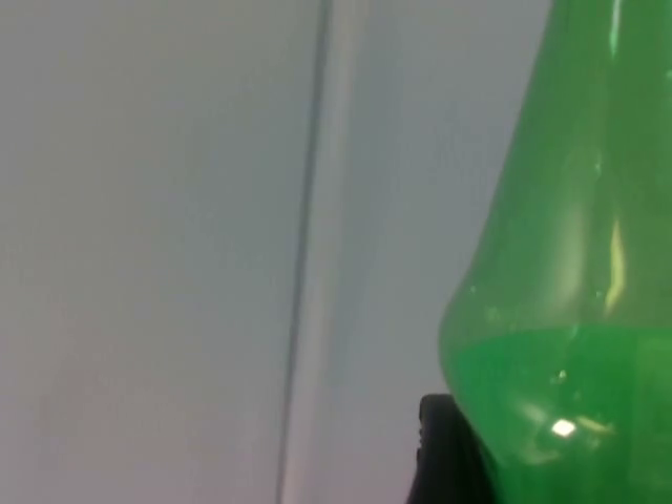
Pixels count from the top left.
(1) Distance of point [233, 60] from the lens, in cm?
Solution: roughly 35.2 centimetres
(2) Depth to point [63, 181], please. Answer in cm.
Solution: roughly 34.6 centimetres
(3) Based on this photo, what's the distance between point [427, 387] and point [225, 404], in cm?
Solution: roughly 13.9 centimetres
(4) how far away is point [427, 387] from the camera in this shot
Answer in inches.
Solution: roughly 17.5 inches
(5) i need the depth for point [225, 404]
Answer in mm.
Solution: roughly 406 millimetres
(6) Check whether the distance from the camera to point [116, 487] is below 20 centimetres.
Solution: no
